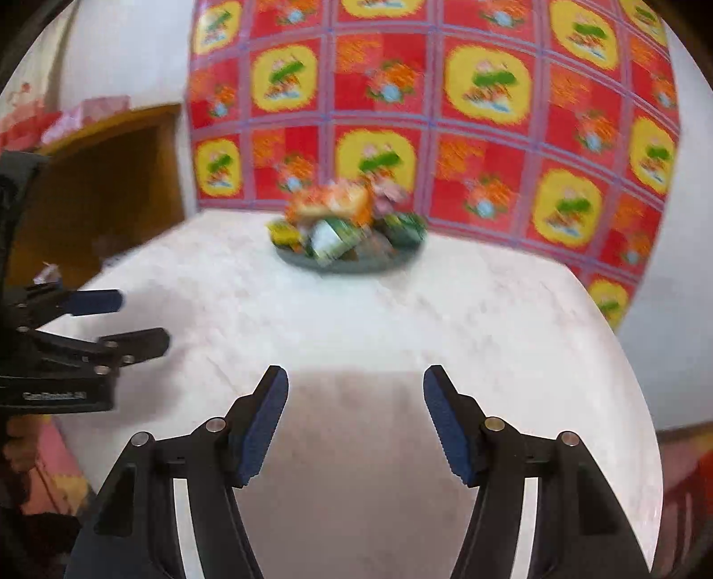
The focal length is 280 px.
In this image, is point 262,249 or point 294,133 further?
point 294,133

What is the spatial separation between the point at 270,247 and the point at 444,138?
10.55 inches

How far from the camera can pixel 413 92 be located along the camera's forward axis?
293 millimetres

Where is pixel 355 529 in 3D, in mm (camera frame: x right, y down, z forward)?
(-1, 106, 87)

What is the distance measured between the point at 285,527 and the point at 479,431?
9.5 centimetres

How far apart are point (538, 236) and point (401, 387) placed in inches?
13.20

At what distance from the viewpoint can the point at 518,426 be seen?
129 mm

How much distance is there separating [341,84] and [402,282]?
11.56 inches

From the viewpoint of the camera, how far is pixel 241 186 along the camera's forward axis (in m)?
0.442

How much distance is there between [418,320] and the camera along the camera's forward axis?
0.698 ft

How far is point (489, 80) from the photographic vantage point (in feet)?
0.819

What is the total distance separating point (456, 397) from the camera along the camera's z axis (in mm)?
89

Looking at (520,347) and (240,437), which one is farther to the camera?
(520,347)

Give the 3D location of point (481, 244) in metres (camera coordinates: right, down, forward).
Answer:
(0.173, -0.064, 0.351)

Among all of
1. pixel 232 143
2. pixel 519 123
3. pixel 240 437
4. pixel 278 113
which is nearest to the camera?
pixel 240 437

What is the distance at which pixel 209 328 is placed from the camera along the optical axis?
0.195m

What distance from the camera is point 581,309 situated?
0.711 feet

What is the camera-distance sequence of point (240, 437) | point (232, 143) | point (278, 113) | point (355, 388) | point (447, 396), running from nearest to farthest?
1. point (240, 437)
2. point (447, 396)
3. point (355, 388)
4. point (278, 113)
5. point (232, 143)

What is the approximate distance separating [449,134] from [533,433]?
0.350m

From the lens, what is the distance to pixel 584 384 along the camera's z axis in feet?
0.470

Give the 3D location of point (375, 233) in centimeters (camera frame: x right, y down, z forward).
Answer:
(1.9, -5.7, 27.7)

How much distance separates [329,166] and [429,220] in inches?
6.65

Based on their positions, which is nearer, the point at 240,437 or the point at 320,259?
the point at 240,437
